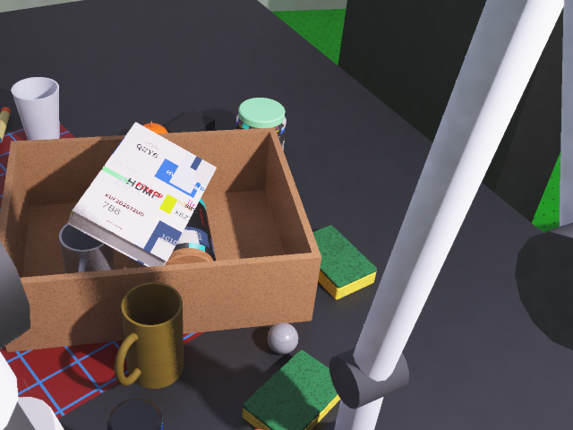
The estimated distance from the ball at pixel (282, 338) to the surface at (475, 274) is 0.345m.
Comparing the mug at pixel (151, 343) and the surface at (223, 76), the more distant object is the surface at (223, 76).
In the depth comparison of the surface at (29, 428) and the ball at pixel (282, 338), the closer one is the surface at (29, 428).
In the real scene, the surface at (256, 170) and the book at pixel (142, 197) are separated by 0.267m, point to point.
